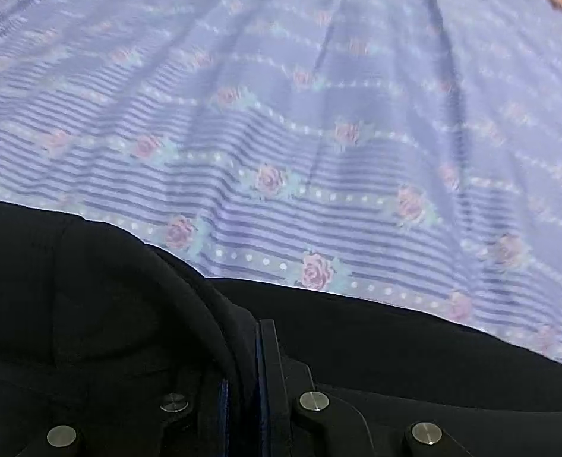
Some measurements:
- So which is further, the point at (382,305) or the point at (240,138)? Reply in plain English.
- The point at (240,138).
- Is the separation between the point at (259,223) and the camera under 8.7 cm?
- No
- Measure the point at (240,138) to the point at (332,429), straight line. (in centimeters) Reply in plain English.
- Best guess: 18.9 cm.
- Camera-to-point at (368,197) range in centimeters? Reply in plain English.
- It's about 21.0 cm away.
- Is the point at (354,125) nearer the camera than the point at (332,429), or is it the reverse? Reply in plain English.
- The point at (332,429), I think.
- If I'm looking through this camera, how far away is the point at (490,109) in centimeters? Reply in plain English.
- It's about 26.7 cm away.
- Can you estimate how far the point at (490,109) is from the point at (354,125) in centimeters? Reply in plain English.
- Looks like 13.9 cm.
